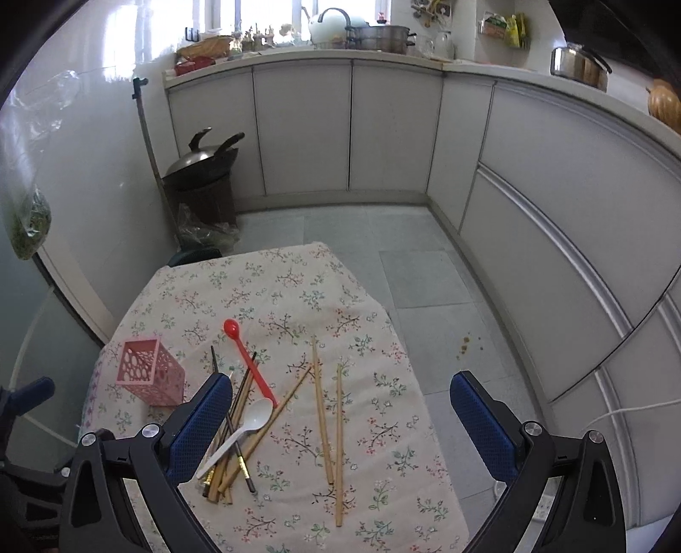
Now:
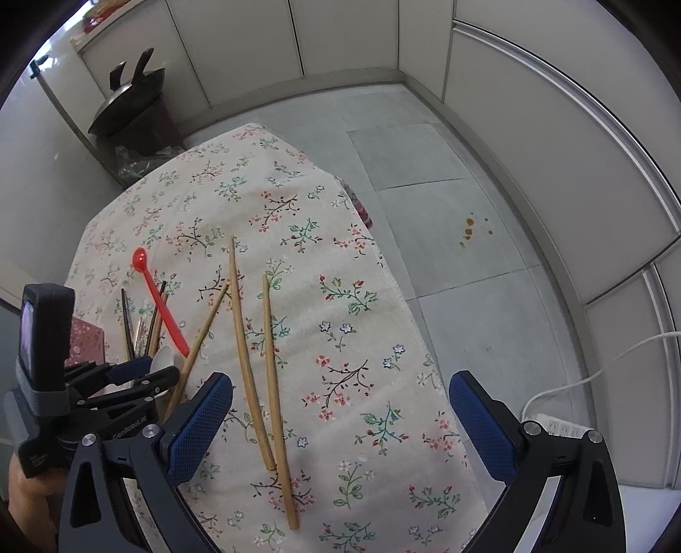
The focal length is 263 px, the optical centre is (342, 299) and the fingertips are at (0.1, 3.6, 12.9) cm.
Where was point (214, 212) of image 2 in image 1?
[300, 313]
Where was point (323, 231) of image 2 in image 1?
[375, 344]
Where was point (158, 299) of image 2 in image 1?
[250, 363]
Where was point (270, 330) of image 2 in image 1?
[340, 399]
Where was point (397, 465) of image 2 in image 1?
[411, 483]
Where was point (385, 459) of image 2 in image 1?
[404, 479]
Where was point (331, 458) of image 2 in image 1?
[371, 477]
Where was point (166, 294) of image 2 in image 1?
[257, 361]
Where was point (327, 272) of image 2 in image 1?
[377, 370]
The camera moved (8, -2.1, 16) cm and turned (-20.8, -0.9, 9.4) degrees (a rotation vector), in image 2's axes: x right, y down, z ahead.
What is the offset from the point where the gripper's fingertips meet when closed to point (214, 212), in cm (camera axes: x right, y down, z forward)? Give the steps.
Match in image 1: (300, 313)
Lens distortion: too large to triangulate
Depth by eye ≈ 27.5 cm
Right of the camera ≈ -15.3 cm
Down from the camera ≈ -10.4 cm
From the fingertips = (right, down, depth) - fingertips = (-15.3, -10.4, 27.5) - (0.1, 3.6, 12.9) = (-15.4, -14.0, 14.6) cm
Is that point where the fingertips would close? no
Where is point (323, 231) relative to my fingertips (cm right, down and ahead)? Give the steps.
Match in image 1: (375, 344)
Lens distortion: small
Corrected for the turn = (375, 344) rotated by (20.8, 0.9, -9.4) degrees = (379, 241)
Shift in x = 379 - 323 = 56 px
Pixels from centre = 379 - 342 = 37 px
Depth = (focal length * move right - pixels from centre * move ahead) / shift = (263 * 8 - 37 * 16) / 56 = (2104 - 592) / 56 = 1512 / 56 = 27.0 cm
Right of the camera ≈ -2.0 cm
Down from the camera ≈ -7.2 cm
From the fingertips = (right, down, depth) - fingertips = (-2.0, -7.2, 27.0) - (0.1, 3.6, 12.9) = (-2.1, -10.8, 14.1) cm
Is that point where the fingertips would close? no
